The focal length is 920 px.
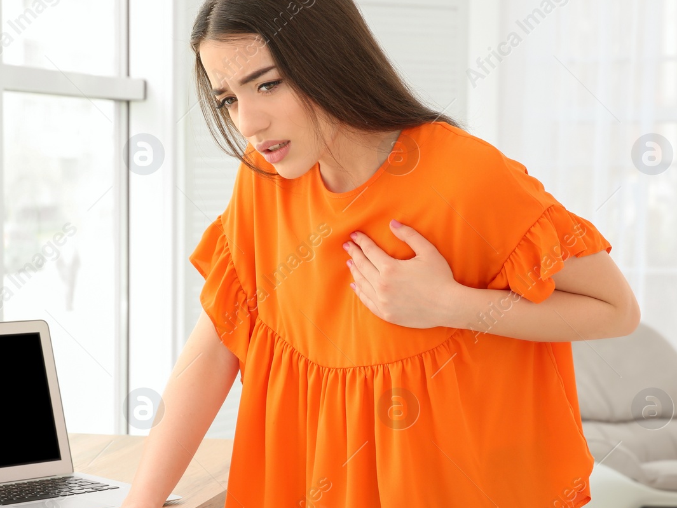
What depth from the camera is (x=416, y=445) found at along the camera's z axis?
959mm

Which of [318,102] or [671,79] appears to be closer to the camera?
[318,102]

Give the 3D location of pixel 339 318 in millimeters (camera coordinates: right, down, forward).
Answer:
(1, 71, 1015)

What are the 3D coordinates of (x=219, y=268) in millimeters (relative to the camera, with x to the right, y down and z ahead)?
(-143, 17, 1099)

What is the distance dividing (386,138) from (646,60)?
2809 millimetres

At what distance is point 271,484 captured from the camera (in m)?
1.04

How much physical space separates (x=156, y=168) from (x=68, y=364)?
60 cm

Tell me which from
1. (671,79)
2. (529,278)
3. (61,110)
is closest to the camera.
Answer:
(529,278)

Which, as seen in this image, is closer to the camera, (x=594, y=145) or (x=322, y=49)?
(x=322, y=49)

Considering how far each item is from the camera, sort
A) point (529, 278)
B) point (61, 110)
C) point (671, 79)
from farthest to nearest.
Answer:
point (671, 79) → point (61, 110) → point (529, 278)

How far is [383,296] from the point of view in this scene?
37.2 inches

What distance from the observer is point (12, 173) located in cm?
200

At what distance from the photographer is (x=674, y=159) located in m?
3.48

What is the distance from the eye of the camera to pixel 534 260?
947 mm

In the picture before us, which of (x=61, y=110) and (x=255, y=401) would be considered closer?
(x=255, y=401)

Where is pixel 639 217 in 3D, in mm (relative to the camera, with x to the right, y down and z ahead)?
(1113, -135, 3512)

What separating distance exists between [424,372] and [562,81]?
2882mm

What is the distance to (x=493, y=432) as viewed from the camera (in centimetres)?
98

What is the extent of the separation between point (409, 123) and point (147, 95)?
65.2 inches

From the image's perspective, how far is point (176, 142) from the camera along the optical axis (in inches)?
99.0

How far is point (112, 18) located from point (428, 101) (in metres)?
1.52

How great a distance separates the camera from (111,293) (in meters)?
2.52

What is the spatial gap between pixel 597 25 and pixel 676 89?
379 mm
